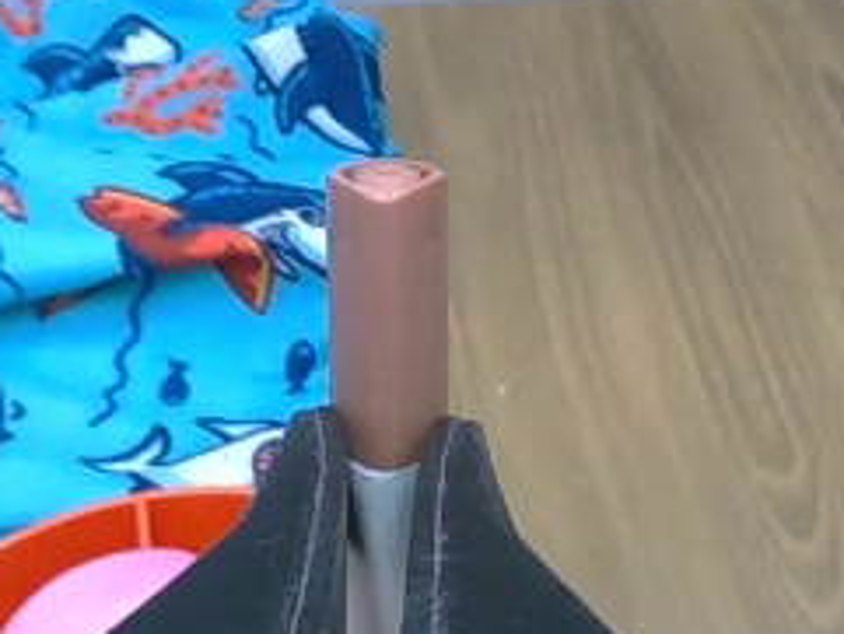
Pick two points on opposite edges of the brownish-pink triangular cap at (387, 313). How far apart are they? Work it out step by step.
Actual span ≈ 1.2 cm
Edge pixels: (330, 313), (446, 313)
Span in pixels = 446 − 330 = 116 px
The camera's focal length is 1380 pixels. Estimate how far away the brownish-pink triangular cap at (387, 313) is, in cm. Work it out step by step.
Distance = focal length × actual span / span in pixels = 1380 × 1.2 / 116 = 14.3 cm
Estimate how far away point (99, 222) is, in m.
0.407
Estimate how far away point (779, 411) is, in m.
0.426
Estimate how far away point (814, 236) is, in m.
0.479
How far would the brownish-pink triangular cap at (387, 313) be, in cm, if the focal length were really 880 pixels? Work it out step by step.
Distance = focal length × actual span / span in pixels = 880 × 1.2 / 116 = 9.1 cm
